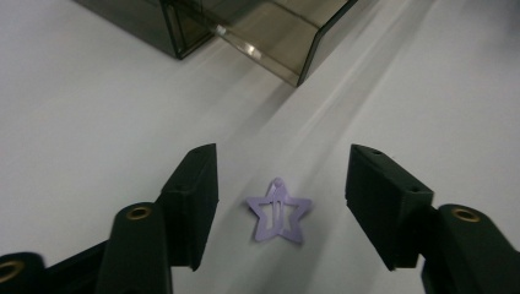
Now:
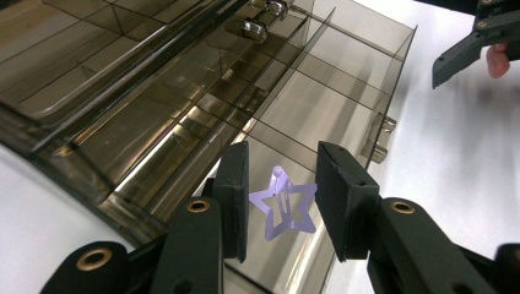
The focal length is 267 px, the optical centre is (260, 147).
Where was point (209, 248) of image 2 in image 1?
on the gripper
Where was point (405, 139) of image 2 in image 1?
[442, 10]
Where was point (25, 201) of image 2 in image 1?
[80, 23]
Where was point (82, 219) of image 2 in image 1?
[126, 38]
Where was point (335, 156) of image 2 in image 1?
on the gripper
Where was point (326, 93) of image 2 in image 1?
out of view
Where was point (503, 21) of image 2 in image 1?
out of view
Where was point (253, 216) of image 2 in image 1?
[278, 49]
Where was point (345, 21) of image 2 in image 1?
out of view
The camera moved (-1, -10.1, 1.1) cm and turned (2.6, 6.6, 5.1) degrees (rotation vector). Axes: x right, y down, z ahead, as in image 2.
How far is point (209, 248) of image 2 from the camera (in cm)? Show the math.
In image 1: it moves with the camera, so can't triangulate
Depth ≈ 5.5 cm
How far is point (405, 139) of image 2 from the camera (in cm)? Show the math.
In image 1: (442, 10)
Lens distortion: small
With the camera's turn undone = (442, 10) rotated by (-2.6, -6.6, -5.1) degrees = (386, 20)
Parallax in y = 20 - 139 = -119 px
Pixels from centre = 20 - 147 = -127 px
Depth = (focal length × move down - pixels from centre × move ahead) / parallax = (267 × (-10.1) - (-127) × 1.1) / (-119) = (-2696.7 - (-139.7)) / (-119) = -2557 / (-119) = 21.5 cm
